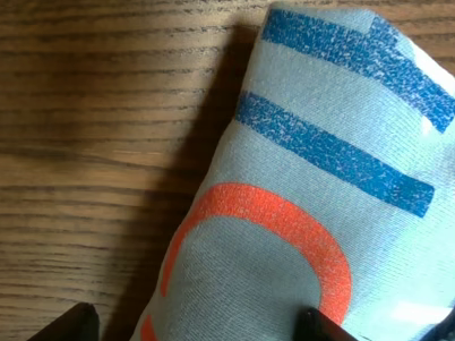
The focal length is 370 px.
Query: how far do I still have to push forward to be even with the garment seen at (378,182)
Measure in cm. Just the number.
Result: 1.7
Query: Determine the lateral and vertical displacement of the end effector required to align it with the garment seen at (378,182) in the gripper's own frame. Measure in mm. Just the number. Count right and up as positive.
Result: (48, 32)
